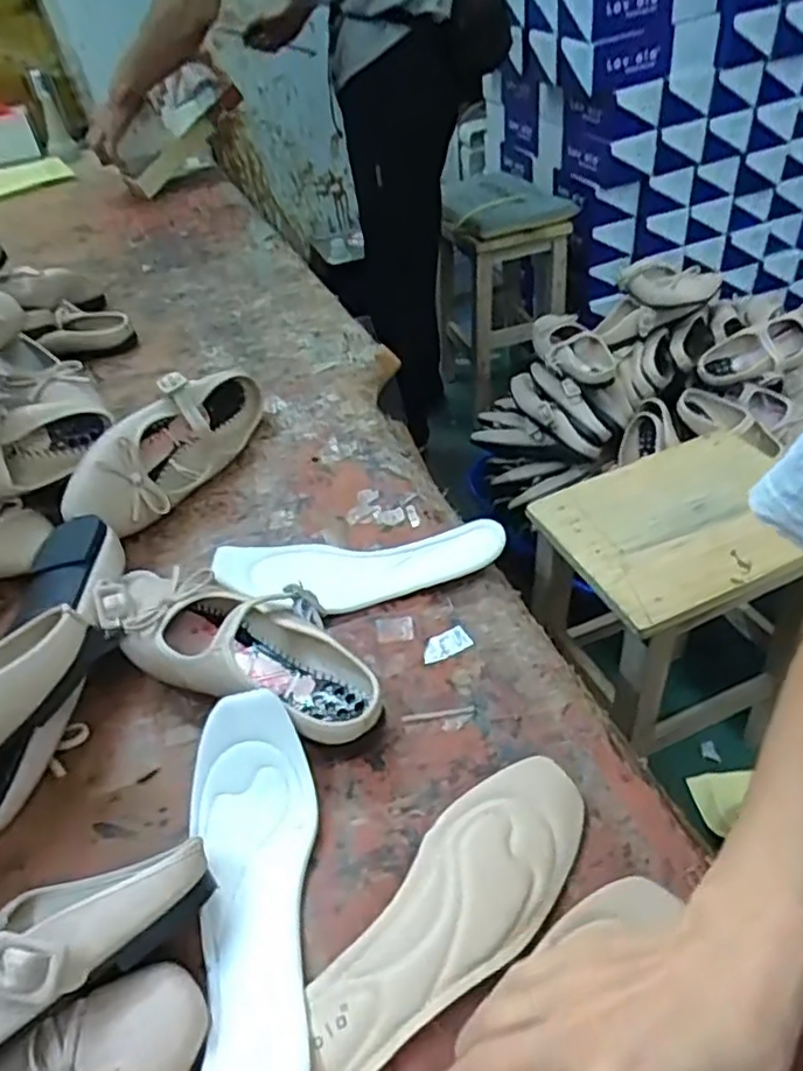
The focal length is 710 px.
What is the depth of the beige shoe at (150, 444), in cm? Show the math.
Edge pixels: (67, 521), (222, 371)
Physical span across the view ≈ 20.3 cm
Span in pixels = √((222 − 67)² + (521 − 371)²) = 216 px
Distance = focal length × physical span / span in pixels = 710 × 20.3 / 216 = 66.7 cm
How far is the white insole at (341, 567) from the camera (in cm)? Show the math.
Edge pixels: (213, 574), (506, 544)
Physical span across the view ≈ 23.9 cm
Span in pixels = √((506 − 213)² + (574 − 544)²) = 295 px
Distance = focal length × physical span / span in pixels = 710 × 23.9 / 295 = 57.5 cm
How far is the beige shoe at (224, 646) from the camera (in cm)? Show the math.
Edge pixels: (98, 587), (382, 698)
Physical span across the view ≈ 21.8 cm
Span in pixels = √((382 − 98)² + (698 − 587)²) = 305 px
Distance = focal length × physical span / span in pixels = 710 × 21.8 / 305 = 50.7 cm
